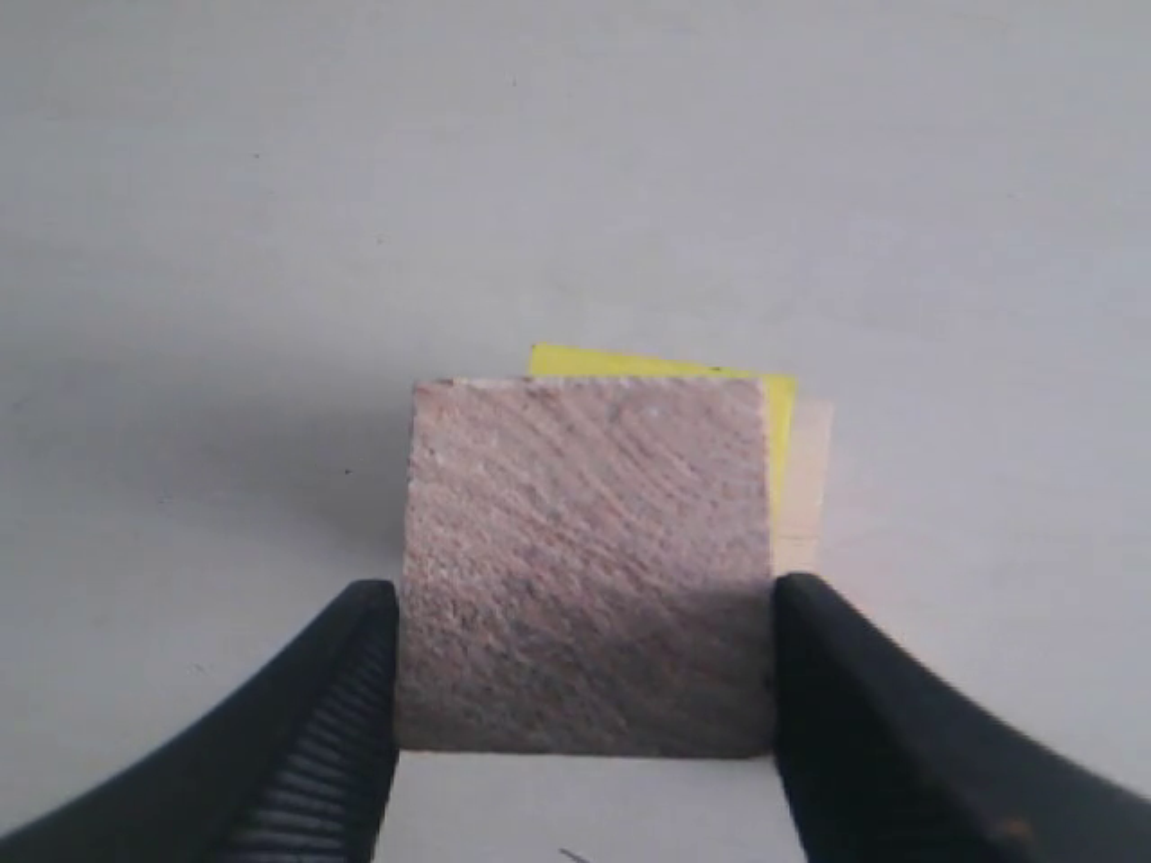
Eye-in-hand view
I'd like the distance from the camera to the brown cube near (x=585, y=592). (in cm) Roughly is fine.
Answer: ~11 centimeters
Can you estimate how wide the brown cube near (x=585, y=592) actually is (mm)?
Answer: ~45 millimeters
